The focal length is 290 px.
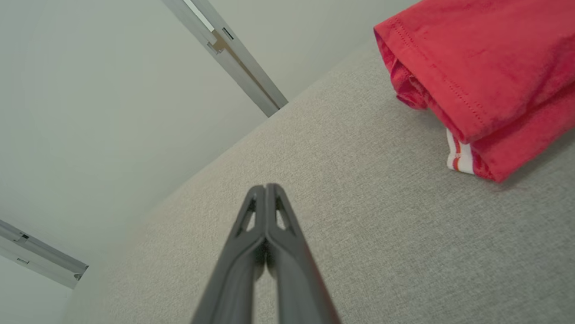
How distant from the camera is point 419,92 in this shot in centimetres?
24.4

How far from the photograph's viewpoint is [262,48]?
0.658 meters

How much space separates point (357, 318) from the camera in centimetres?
20.7

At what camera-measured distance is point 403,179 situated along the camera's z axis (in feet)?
0.825

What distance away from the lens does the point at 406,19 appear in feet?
0.818

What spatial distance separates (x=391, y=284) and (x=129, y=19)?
65.4cm

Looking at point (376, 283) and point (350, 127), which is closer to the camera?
point (376, 283)

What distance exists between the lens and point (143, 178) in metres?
0.752

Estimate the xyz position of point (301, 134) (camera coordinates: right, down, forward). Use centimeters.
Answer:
(1.8, -3.6, 39.2)

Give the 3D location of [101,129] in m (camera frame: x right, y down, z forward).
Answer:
(-0.451, -0.080, 0.662)

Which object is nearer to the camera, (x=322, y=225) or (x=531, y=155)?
(x=531, y=155)

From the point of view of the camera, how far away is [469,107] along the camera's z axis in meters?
0.194

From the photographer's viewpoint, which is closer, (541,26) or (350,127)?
(541,26)

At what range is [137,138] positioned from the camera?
0.691 metres

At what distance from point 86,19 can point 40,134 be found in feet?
1.019

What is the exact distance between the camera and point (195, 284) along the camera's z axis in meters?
0.324

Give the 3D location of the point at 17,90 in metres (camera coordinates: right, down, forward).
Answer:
(-0.598, -0.161, 0.575)

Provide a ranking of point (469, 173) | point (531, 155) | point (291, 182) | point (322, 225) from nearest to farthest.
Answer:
point (531, 155) → point (469, 173) → point (322, 225) → point (291, 182)

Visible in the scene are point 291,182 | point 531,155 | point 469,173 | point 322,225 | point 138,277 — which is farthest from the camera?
point 138,277

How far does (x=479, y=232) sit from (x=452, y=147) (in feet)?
0.231

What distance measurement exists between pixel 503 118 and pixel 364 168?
11.6cm

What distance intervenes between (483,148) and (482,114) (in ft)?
0.086

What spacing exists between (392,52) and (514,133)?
0.359 ft
